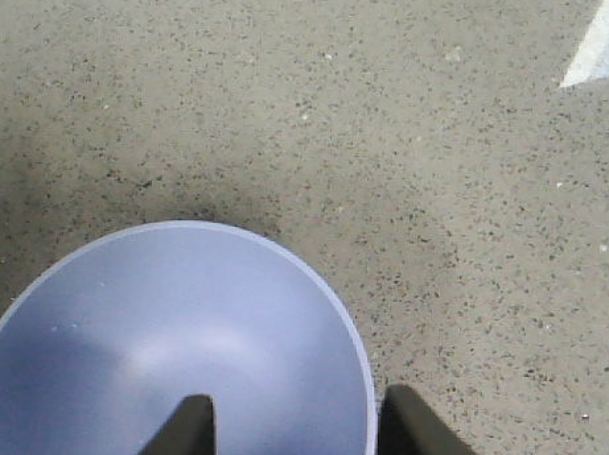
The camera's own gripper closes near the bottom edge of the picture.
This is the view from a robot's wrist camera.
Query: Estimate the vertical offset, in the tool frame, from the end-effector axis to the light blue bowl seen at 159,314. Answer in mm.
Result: 56 mm down
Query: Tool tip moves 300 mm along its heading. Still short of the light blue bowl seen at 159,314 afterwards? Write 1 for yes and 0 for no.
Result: 0
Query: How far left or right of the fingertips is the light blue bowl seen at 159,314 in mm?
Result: 63 mm left
